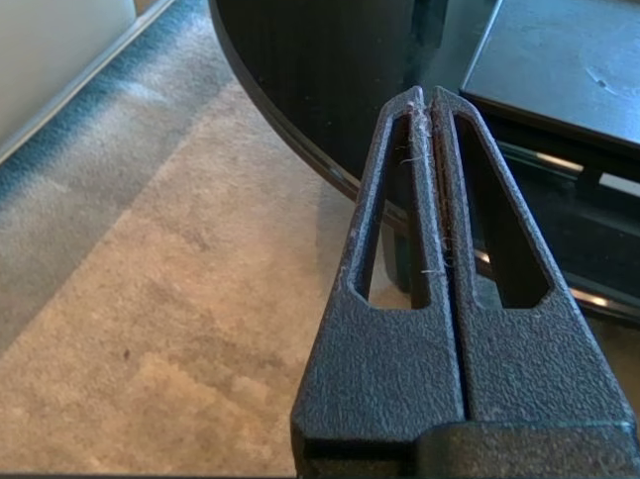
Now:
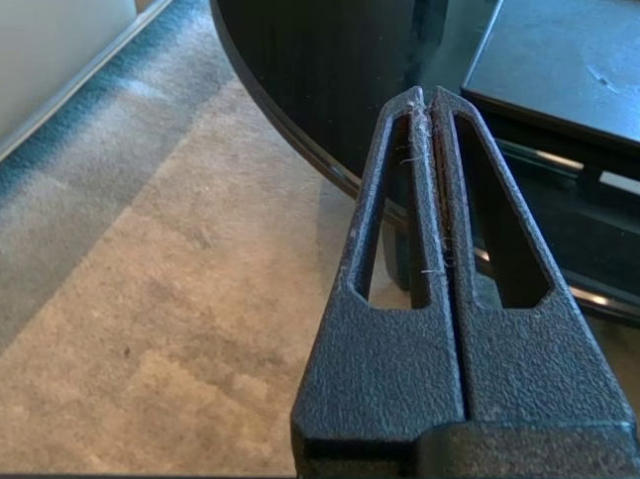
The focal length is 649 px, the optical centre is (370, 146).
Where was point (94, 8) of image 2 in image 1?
[94, 11]
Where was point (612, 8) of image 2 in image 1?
[610, 10]
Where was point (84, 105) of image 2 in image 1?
[84, 108]
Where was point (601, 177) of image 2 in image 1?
[601, 179]
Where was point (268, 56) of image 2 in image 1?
[268, 59]
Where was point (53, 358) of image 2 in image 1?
[52, 361]
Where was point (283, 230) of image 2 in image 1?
[283, 232]
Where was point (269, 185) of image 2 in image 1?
[269, 187]
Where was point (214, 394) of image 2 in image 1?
[213, 396]
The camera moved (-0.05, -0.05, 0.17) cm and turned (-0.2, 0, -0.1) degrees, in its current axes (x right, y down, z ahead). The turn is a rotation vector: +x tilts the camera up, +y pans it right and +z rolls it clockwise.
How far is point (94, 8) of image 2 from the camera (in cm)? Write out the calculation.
In image 1: (94, 11)
Lens distortion: small
Corrected for the turn = (94, 11) rotated by (0.2, 0, 0.1) degrees = (94, 8)
Parallax in x = 94 - 94 = 0 px, too small to triangulate
Depth by eye ≈ 95.9 cm
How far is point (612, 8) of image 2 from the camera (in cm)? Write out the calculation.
In image 1: (610, 10)
Lens distortion: small
Corrected for the turn = (610, 10) rotated by (0.2, 0, 0.1) degrees = (610, 8)
Parallax in x = 610 - 612 = -2 px, too small to triangulate
Depth by eye ≈ 62.9 cm
